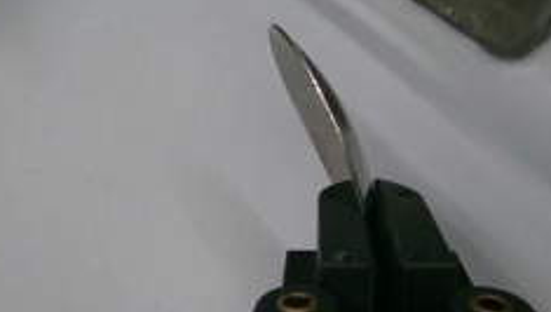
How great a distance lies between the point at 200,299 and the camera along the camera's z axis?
148mm

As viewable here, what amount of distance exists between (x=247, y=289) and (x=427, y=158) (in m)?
0.068

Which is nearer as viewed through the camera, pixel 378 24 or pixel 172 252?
pixel 172 252

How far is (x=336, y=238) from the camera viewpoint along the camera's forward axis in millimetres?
82

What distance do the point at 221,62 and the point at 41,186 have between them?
78 millimetres

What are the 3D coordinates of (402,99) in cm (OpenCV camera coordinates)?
(4.3, -1.9, 17.1)

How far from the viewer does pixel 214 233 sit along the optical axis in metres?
0.158

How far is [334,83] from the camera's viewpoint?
18.1 centimetres

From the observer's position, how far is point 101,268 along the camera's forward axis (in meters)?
0.160

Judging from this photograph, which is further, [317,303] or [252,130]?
[252,130]

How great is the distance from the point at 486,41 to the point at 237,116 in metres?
0.090

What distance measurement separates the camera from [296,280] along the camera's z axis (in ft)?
0.263

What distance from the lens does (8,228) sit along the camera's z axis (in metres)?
0.175

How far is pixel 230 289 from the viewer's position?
0.148 metres

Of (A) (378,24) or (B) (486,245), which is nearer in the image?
(B) (486,245)

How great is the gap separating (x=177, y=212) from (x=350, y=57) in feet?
0.270

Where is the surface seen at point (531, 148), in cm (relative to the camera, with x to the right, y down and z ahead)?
(7.9, -0.2, 15.2)
